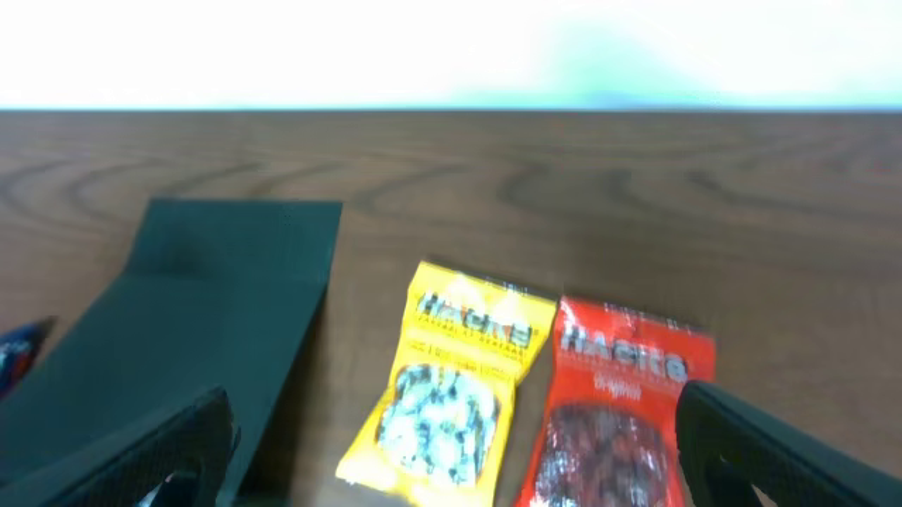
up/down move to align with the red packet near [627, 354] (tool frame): down: 5 inches
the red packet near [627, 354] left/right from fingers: right: 5 inches
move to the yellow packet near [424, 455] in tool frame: left: 1 inch, down: 7 inches, forward: 6 inches
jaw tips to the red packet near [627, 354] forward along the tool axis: 8 inches
